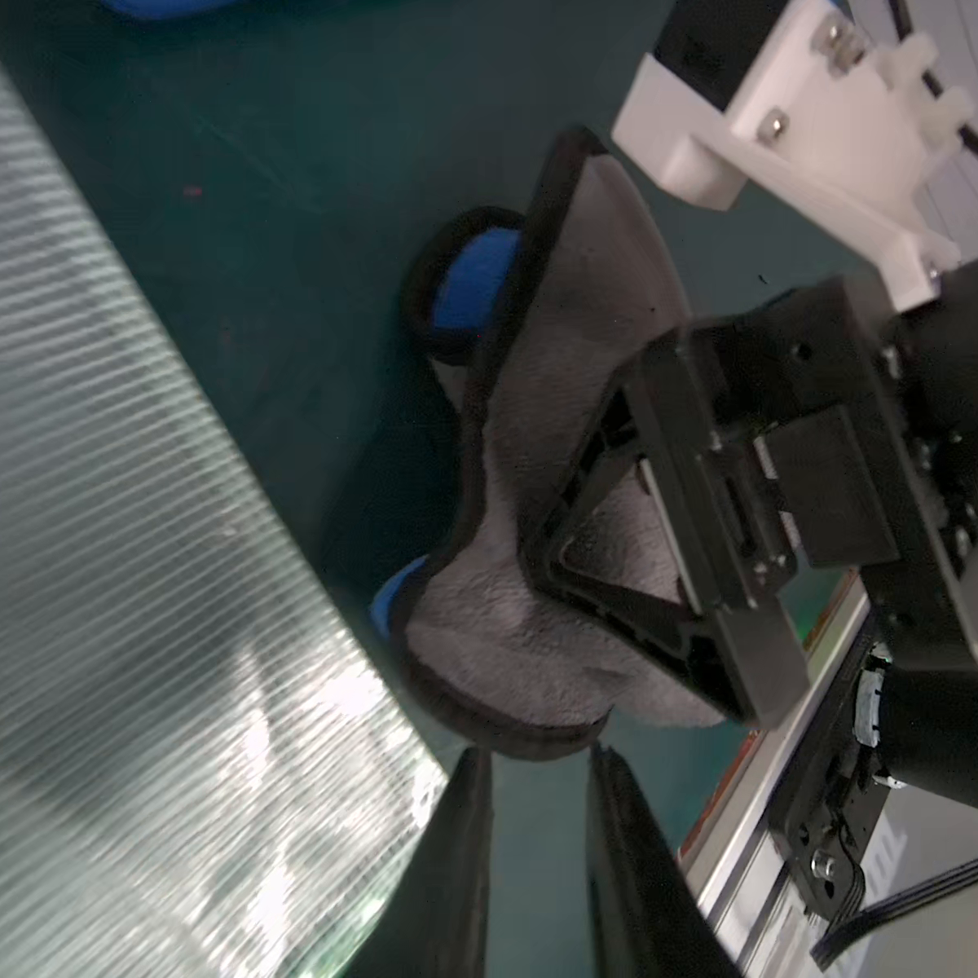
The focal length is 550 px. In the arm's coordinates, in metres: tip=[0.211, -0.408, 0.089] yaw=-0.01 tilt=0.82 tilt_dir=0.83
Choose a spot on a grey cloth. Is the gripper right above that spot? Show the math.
Grey cloth: at (526, 670)
Where the gripper would land: (406, 699)
Gap right in the picture ~ 0.029 m
Gap up in the picture ~ 0.005 m
Picture right, in the arm's axes = (cos(yaw), sin(yaw)) = (cos(-0.01), sin(-0.01)) = (1.000, -0.010)
Picture up, in the arm's axes = (-sin(yaw), cos(yaw)) = (0.010, 1.000)
Move = gap right * picture right + gap up * picture up = 0.029 * (1.000, -0.010) + 0.005 * (0.010, 1.000) = (0.029, 0.005) m
New position = tip + move = (0.211, -0.408) + (0.029, 0.005) = (0.240, -0.403) m
Distance to move = sqrt(0.029**2 + 0.005**2) = 0.029 m
Lined up (within 0.02 m)? 0.029 >= 0.02, so no
